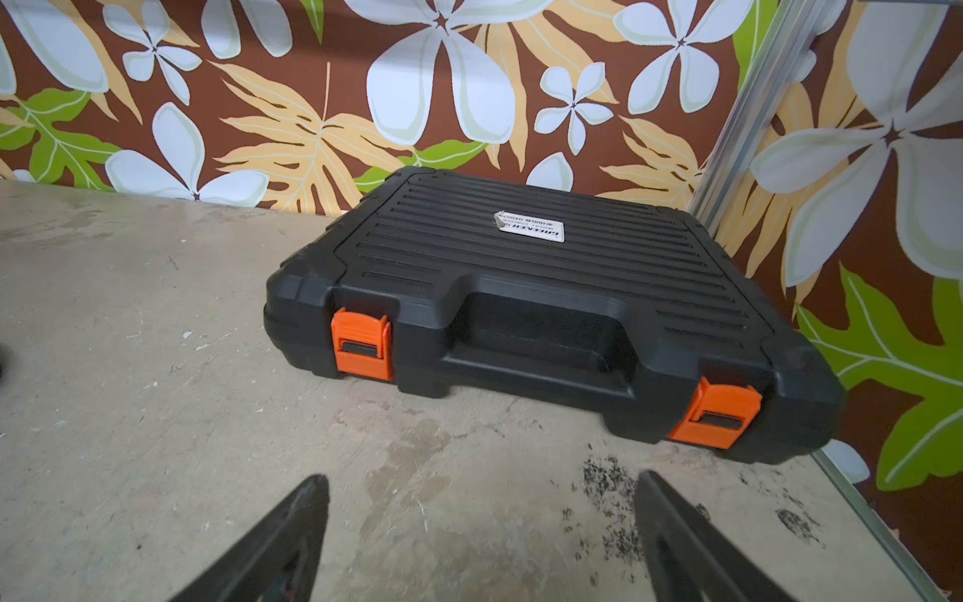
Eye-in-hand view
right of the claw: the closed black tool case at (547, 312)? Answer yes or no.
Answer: Yes
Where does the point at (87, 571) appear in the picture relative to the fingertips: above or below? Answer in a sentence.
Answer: In the picture, the point at (87, 571) is below the fingertips.
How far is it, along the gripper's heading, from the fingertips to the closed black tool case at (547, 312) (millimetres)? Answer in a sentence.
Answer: The closed black tool case at (547, 312) lies ahead of the gripper tips, along the gripper axis, by 144 millimetres.
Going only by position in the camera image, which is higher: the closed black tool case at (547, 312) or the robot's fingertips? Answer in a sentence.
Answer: In the camera image, the closed black tool case at (547, 312) appears higher than the robot's fingertips.
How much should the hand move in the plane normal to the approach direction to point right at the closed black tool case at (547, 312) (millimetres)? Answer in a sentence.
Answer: The sideways and vertical offset from the gripper's axis to the closed black tool case at (547, 312) is 46 millimetres to the right and 23 millimetres down.
